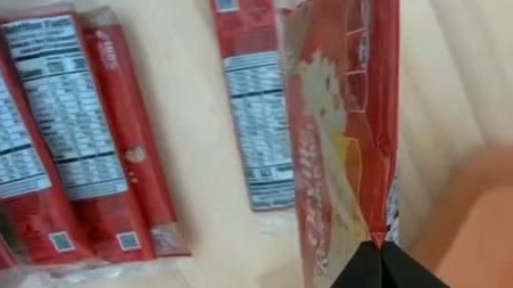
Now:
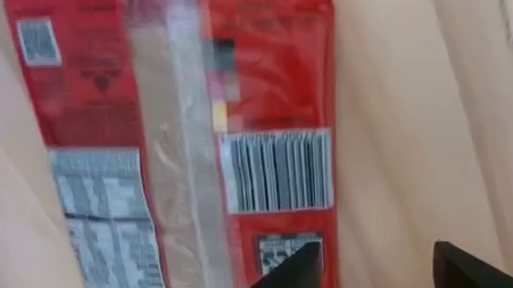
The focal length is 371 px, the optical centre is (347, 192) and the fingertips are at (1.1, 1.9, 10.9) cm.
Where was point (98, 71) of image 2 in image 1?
[257, 10]
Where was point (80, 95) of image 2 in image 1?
[246, 24]
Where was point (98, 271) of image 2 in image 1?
[250, 128]
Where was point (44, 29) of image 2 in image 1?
out of view
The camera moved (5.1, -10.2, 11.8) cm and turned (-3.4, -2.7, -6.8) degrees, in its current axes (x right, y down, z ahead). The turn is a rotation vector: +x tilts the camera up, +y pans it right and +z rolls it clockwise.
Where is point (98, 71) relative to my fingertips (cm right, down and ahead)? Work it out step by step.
Match in image 1: (257, 10)
Lens distortion: small
With the camera's turn undone = (257, 10) rotated by (3.4, 2.7, 6.8) degrees = (297, -25)
Parallax in x = 297 - 98 = 199 px
Pixels from centre = 297 - 347 = -50 px
Depth = (focal length * move right - pixels from centre * move ahead) / parallax = (371 * 5.1 - (-50) * 11.8) / 199 = (1892.1 - (-590)) / 199 = 2482.1 / 199 = 12.5 cm
Right of the camera = (x - centre x) * depth / focal length = (98 - 347) * 12.5 / 371 = -8.4 cm
Down from the camera = (y - centre y) * depth / focal length = (71 - 192) * 12.5 / 371 = -4.1 cm
Offset = (right, down, depth) - fingertips = (-8.4, -4.1, 12.5) - (1.1, 1.9, 10.9) = (-9.5, -6.0, 1.6) cm
Would closing now pinch that exact spot? no
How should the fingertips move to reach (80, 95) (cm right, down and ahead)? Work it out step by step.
Match in image 1: (246, 24)
Lens distortion: small
With the camera's turn undone = (246, 24) rotated by (3.4, 2.7, 6.8) degrees = (284, -11)
Parallax in x = 284 - 80 = 204 px
Pixels from centre = 284 - 347 = -63 px
Depth = (focal length * move right - pixels from centre * move ahead) / parallax = (371 * 5.1 - (-63) * 11.8) / 204 = (1892.1 - (-743.4)) / 204 = 2635.5 / 204 = 12.9 cm
Right of the camera = (x - centre x) * depth / focal length = (80 - 347) * 12.9 / 371 = -9.3 cm
Down from the camera = (y - centre y) * depth / focal length = (95 - 192) * 12.9 / 371 = -3.4 cm
Offset = (right, down, depth) - fingertips = (-9.3, -3.4, 12.9) - (1.1, 1.9, 10.9) = (-10.4, -5.3, 2.0) cm
Would closing now pinch that exact spot? no
